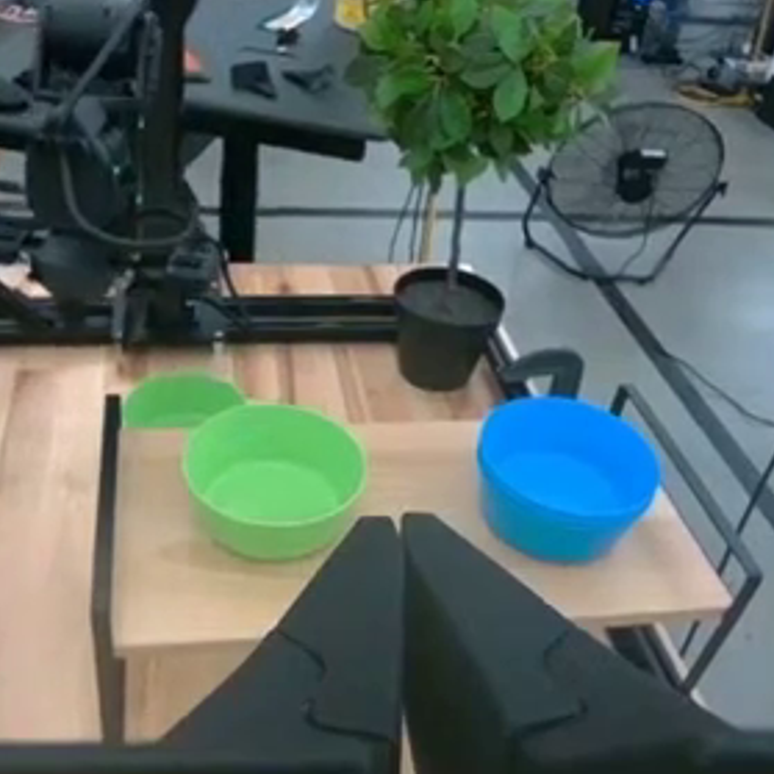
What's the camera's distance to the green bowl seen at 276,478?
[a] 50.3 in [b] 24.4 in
[b]
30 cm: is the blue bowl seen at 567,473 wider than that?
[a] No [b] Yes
[a]
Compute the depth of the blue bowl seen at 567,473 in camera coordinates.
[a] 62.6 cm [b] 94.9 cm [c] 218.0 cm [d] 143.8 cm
[a]
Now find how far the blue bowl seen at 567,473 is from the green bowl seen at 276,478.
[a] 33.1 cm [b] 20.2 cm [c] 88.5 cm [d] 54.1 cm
[b]
